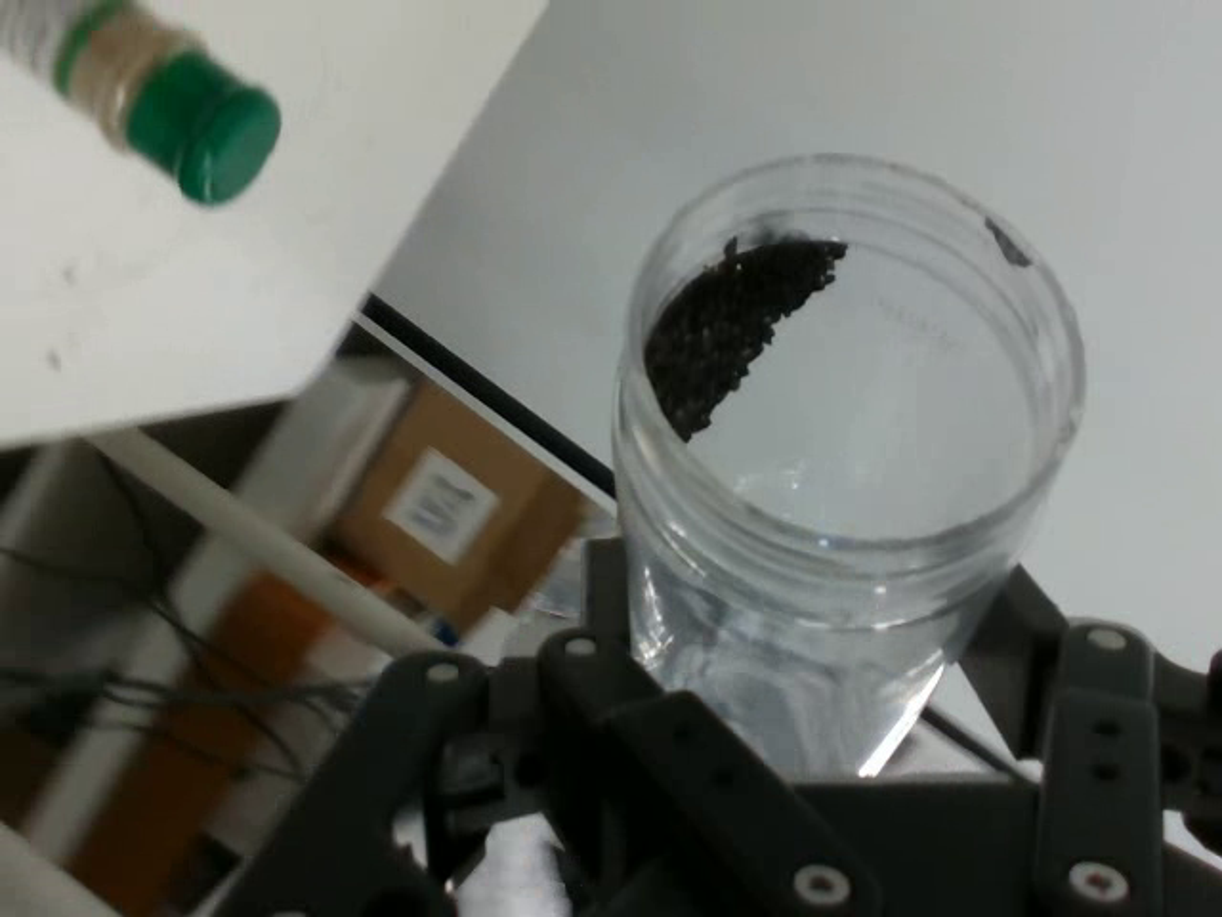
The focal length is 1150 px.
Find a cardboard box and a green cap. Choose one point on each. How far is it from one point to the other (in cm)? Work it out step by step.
Cardboard box: pixel (461, 516), depth ≈ 131.2 cm
Green cap: pixel (201, 125), depth ≈ 29.9 cm
Difference in the image plane ≈ 16.8 cm
Depth difference = 131.2 − 29.9 = 101.3 cm
Total distance = √(difference in the image plane² + depth difference²) = √(16.8² + 101.3²) = 102.7 cm
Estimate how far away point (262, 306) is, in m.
0.637
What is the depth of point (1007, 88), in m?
0.900
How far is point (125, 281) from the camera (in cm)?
50.7
